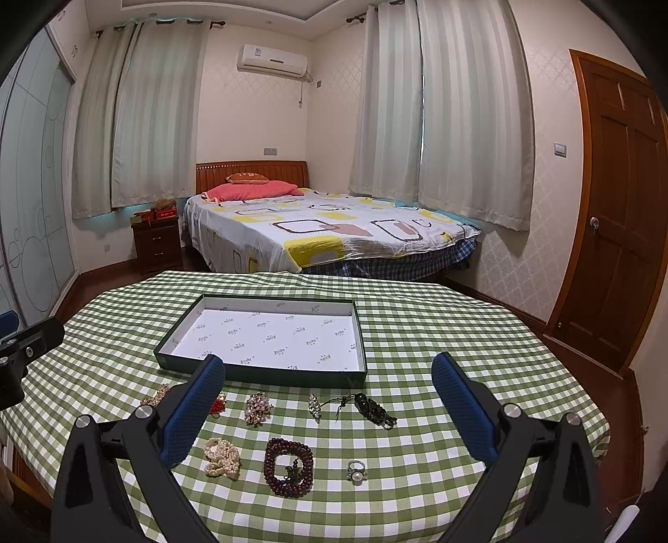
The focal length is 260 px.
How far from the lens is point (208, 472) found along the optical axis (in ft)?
0.648

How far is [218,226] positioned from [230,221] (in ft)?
0.662

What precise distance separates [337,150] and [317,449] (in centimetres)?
280.1

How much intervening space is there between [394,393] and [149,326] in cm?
48.9

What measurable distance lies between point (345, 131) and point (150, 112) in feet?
6.638

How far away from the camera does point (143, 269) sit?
1907 mm

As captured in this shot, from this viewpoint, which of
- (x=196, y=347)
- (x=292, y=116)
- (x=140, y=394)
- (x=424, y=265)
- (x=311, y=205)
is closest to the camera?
(x=140, y=394)

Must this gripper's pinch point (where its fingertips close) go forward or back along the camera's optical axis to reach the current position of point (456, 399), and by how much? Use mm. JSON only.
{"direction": "back", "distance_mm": 45}

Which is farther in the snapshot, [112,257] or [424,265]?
[112,257]

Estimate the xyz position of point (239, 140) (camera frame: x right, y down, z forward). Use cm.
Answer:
(-95.4, -160.9, 239.1)

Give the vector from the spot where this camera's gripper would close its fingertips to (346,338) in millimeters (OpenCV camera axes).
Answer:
(36, 57, 325)

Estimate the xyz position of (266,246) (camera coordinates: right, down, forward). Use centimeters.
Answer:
(-20.0, -13.5, 84.1)

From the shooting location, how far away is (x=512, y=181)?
1171mm

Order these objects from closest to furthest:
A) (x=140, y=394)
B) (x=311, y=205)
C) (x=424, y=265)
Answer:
(x=140, y=394) → (x=424, y=265) → (x=311, y=205)

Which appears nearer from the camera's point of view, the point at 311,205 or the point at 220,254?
the point at 220,254

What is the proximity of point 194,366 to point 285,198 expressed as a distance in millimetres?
2028

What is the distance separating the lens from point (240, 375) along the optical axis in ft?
1.102

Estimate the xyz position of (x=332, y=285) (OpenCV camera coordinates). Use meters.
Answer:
(0.020, -0.001, 0.710)

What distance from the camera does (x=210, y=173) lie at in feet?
7.461

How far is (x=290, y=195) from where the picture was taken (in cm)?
240.1

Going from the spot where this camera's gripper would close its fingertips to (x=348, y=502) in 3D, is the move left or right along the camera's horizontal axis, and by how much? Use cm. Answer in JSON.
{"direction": "right", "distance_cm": 2.2}

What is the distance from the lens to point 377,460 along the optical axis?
0.236 metres

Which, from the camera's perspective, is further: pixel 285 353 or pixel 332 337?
pixel 332 337

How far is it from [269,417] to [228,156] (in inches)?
110.39

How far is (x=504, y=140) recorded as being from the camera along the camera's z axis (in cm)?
111.1

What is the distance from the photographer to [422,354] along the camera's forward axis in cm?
41.3

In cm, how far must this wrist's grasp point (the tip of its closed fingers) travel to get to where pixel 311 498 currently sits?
18.9
